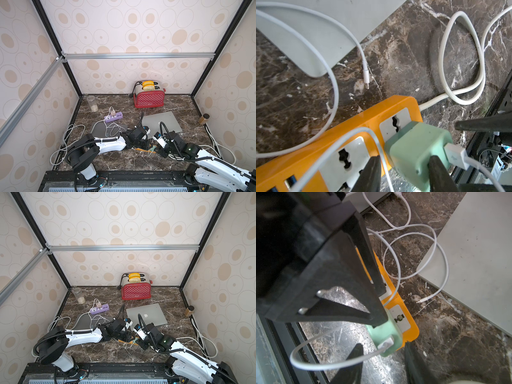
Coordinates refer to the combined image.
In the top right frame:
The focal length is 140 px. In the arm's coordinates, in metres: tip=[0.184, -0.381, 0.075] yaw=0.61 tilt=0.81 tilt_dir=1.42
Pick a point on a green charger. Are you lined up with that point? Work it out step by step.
Green charger: at (415, 150)
Going straight down, the gripper lands at: (403, 163)
Gap right in the picture ≈ 0.010 m
Gap up in the picture ≈ 0.006 m
Picture right, in the arm's axes = (cos(yaw), sin(yaw)) = (cos(0.61), sin(0.61)) = (0.820, 0.573)
Picture up, in the arm's axes = (-sin(yaw), cos(yaw)) = (-0.573, 0.820)
Move = gap right × picture right + gap up × picture up = 0.010 × (0.820, 0.573) + 0.006 × (-0.573, 0.820) = (0.005, 0.011) m
Target = tip + move = (0.184, -0.381) + (0.005, 0.011) = (0.189, -0.370) m
Length of the move = √(0.005² + 0.011²) = 0.012 m
Lined up (within 0.02 m)? 0.012 < 0.02, so yes
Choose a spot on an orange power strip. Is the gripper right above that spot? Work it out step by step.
Orange power strip: at (268, 174)
Going straight down, the gripper lands at: (403, 163)
Gap right in the picture ≈ -0.072 m
Gap up in the picture ≈ -0.002 m
Picture right, in the arm's axes = (cos(yaw), sin(yaw)) = (cos(0.61), sin(0.61)) = (0.820, 0.573)
Picture up, in the arm's axes = (-sin(yaw), cos(yaw)) = (-0.573, 0.820)
Move = gap right × picture right + gap up × picture up = -0.072 × (0.820, 0.573) + (-0.002) × (-0.573, 0.820) = (-0.058, -0.043) m
Target = tip + move = (0.184, -0.381) + (-0.058, -0.043) = (0.126, -0.424) m
Length of the move = √((-0.058)² + (-0.043)²) = 0.072 m
Lined up (within 0.02 m)? 0.072 ≥ 0.02, so no
